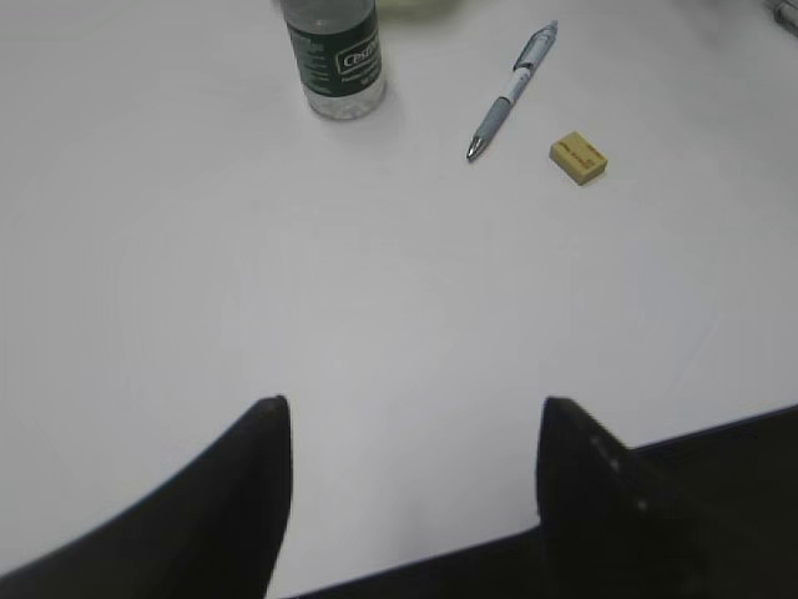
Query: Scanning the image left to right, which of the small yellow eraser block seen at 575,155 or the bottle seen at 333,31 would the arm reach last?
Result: the small yellow eraser block
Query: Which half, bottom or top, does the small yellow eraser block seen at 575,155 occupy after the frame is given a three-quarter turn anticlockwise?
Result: bottom
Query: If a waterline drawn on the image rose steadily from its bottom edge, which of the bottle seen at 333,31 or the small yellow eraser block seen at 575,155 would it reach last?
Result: the bottle
